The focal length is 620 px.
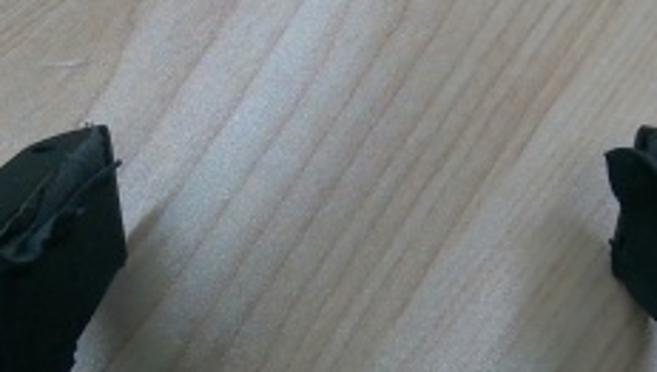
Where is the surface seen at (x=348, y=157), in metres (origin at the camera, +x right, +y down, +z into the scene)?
(0.003, -0.005, 0.107)

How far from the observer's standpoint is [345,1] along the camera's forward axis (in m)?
0.121

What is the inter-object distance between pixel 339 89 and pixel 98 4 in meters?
0.051

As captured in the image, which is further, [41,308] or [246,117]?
[246,117]

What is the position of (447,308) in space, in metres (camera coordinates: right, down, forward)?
(0.019, 0.019, 0.097)

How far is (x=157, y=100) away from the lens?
0.111 m

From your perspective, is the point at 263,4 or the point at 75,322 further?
the point at 263,4

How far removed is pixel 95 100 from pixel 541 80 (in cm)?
8.2

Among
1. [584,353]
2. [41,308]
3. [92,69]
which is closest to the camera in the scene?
[41,308]

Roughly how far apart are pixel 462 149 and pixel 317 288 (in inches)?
1.39

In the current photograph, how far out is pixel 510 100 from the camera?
0.367ft

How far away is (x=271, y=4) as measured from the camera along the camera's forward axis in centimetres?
12.0

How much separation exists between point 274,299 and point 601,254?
2.10 inches

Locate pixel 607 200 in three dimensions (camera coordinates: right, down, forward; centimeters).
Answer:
(4.7, 0.2, 10.4)

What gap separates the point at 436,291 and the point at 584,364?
2.4 cm

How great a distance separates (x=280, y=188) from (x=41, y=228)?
43mm

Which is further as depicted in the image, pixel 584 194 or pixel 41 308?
pixel 584 194

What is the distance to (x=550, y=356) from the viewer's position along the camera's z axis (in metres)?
0.094

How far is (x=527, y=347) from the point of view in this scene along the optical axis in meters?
0.094

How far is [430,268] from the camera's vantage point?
0.325ft

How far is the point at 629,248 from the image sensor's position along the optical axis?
88 millimetres

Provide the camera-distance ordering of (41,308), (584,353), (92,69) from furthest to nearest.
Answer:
(92,69) → (584,353) → (41,308)

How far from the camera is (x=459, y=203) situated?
0.340ft
